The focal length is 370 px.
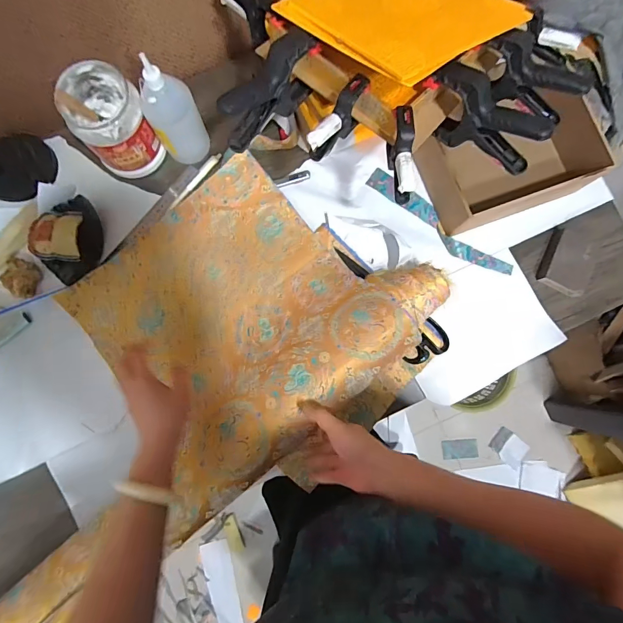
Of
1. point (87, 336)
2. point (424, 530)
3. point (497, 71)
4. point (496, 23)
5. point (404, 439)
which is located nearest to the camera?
point (424, 530)

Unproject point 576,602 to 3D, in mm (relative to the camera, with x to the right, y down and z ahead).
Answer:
(146, 161, 204)

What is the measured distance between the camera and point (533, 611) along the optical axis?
0.21 meters

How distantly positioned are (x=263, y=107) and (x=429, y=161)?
0.29m

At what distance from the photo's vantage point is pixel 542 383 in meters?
1.28

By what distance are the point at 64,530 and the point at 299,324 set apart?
494mm

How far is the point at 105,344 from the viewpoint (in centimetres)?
61.0

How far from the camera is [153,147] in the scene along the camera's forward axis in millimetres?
632

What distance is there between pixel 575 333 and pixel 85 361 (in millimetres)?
1292

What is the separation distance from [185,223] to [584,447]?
1.38 m

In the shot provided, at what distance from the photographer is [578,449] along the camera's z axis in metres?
1.24

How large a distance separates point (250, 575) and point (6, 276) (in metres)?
1.12

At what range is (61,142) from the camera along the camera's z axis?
65.3 cm

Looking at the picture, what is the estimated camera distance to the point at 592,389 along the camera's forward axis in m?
1.07

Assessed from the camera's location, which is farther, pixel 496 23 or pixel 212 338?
pixel 212 338

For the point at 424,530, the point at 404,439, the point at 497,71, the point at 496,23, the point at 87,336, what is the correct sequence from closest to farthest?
the point at 424,530 < the point at 496,23 < the point at 497,71 < the point at 87,336 < the point at 404,439

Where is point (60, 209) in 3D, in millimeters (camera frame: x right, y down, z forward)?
(-401, -163, 600)

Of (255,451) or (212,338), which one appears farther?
(212,338)

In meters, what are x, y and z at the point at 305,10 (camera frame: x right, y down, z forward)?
(-0.008, -0.373, 0.468)

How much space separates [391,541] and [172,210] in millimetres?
585

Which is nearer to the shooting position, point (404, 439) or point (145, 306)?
point (145, 306)

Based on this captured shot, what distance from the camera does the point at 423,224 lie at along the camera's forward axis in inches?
25.79

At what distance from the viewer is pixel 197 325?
63.0 centimetres
